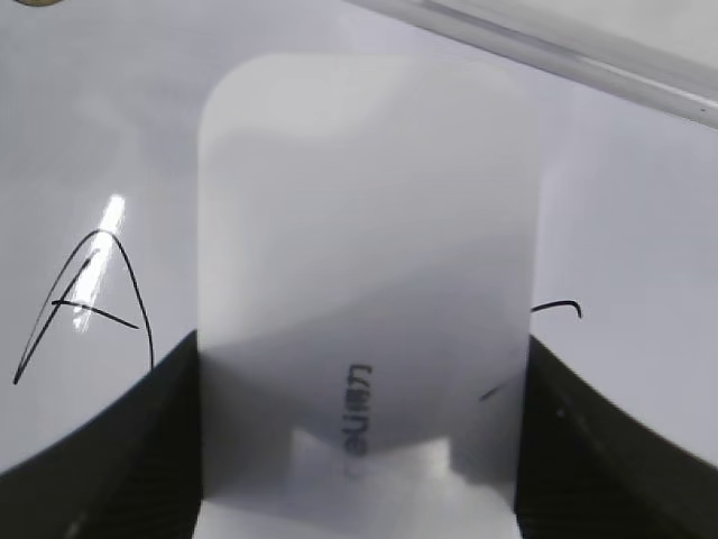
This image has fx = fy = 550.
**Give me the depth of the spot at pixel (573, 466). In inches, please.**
About 3.1 inches

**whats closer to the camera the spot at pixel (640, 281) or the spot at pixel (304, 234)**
The spot at pixel (304, 234)

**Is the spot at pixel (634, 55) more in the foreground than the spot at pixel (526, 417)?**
No

